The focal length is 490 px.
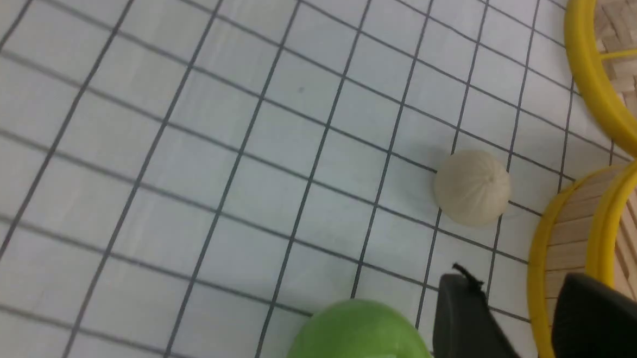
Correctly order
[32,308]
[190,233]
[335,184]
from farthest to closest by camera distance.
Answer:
1. [335,184]
2. [190,233]
3. [32,308]

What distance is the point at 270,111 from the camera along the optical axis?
0.32 meters

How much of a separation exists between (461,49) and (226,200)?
0.24 meters

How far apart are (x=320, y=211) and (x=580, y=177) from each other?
0.24 meters

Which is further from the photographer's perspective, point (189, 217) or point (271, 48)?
point (271, 48)

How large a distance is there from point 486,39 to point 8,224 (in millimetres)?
371

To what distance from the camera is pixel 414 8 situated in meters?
0.40

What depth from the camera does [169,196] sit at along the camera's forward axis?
286 millimetres

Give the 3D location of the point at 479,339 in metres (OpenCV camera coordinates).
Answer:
(0.029, 0.029, 0.088)

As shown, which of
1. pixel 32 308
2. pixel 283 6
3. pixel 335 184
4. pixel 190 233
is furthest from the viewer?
pixel 283 6

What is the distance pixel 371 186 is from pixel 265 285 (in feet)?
0.33

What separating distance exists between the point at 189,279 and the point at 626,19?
0.45 meters

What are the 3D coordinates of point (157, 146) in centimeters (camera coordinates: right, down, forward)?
(-9.5, -1.9, 29.1)

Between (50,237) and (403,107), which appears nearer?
(50,237)

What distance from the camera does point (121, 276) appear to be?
0.27 m

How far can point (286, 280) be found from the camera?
0.30m

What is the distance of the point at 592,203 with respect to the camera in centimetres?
33.4

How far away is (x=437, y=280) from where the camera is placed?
1.088ft

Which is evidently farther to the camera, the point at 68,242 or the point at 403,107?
the point at 403,107

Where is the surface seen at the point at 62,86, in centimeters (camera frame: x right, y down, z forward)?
(-14.5, -5.2, 28.1)

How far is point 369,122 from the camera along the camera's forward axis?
0.35 meters

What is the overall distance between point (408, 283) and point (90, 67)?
23.7 centimetres

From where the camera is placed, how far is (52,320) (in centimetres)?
25.0
